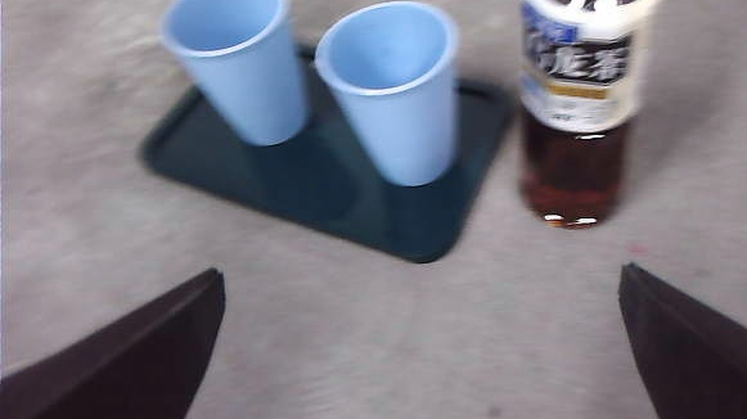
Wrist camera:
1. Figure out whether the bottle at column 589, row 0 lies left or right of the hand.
Right
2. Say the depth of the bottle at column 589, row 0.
24.5 centimetres
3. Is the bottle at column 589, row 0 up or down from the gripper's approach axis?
Up
